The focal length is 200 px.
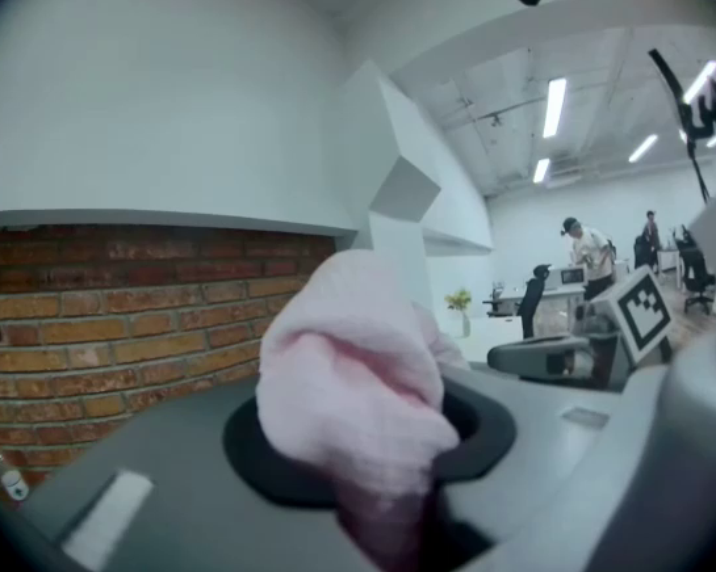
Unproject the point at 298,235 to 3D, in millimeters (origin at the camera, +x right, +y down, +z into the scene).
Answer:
(-207, -174, 660)

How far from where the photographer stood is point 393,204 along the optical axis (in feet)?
2.31

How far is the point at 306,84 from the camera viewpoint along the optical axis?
1.715ft

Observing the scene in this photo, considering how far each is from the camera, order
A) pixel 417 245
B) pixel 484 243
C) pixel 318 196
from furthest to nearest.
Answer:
pixel 484 243 > pixel 417 245 > pixel 318 196

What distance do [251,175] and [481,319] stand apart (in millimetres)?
1778

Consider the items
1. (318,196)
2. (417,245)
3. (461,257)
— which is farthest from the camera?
(461,257)

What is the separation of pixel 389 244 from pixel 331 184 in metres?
0.30

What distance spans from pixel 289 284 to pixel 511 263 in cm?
553.3

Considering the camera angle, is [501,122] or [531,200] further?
[531,200]

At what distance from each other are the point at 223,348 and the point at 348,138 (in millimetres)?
820

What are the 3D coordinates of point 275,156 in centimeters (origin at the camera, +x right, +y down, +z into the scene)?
(-23.2, -35.2, 45.4)

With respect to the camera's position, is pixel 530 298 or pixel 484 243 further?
pixel 484 243

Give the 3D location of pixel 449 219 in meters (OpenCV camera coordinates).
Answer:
(0.766, -0.540, 1.490)

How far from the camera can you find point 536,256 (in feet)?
12.59

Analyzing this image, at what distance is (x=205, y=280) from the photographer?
0.44m

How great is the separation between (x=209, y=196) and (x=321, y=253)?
43.6 cm

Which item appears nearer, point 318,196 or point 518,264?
point 318,196

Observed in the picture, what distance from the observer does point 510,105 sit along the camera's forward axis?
145.7cm

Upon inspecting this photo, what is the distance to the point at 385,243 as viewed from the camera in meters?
0.71

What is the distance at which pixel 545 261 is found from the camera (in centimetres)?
370.4

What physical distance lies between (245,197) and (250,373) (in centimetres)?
47.3

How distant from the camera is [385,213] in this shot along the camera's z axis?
2.354 feet

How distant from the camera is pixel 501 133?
2.05 meters
